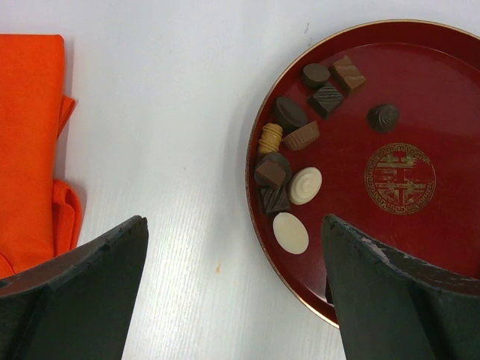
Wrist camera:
Input: In the real world, how wide is the chocolate @ [326, 100]?
Output: A gripper closing on the chocolate @ [326, 100] needs an opening of about 0.028 m.
Input: How far would I have to move to get from the red plate @ [458, 211] to the chocolate @ [326, 100] in a straight line?
Output: The distance separating the red plate @ [458, 211] and the chocolate @ [326, 100] is roughly 0.167 m.
